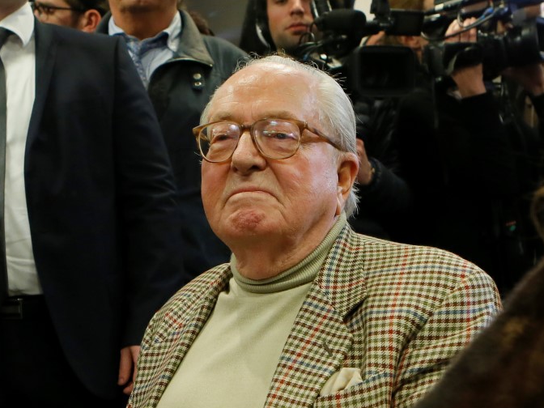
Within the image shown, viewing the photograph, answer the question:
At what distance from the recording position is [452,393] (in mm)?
765

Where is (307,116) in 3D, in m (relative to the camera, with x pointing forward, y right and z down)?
(1.77, 0.07, -0.16)

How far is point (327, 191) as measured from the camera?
69.8 inches

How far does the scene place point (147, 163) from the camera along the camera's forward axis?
244 centimetres

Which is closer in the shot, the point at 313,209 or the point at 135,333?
the point at 313,209

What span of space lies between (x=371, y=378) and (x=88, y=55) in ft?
4.46

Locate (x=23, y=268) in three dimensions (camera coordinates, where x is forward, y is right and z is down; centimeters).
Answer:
(225, -59, 15)

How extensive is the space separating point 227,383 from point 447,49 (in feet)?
5.04

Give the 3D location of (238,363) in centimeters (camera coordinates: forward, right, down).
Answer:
(167, -6, 28)

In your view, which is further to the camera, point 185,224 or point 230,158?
point 185,224

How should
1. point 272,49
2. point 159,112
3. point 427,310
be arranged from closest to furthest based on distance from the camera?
point 427,310 < point 159,112 < point 272,49

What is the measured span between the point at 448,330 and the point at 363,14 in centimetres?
156

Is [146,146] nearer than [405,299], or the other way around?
[405,299]

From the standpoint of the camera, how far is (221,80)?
2781 millimetres

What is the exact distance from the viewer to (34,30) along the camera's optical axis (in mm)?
2434

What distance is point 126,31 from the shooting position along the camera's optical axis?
2.93 m

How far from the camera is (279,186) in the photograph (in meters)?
1.74

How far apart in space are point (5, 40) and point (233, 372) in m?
1.18

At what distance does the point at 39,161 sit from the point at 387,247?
975 mm

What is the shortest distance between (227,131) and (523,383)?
1.13 metres

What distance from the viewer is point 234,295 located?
72.6 inches

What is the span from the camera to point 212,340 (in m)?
1.79

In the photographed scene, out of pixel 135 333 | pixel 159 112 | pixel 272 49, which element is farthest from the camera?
pixel 272 49
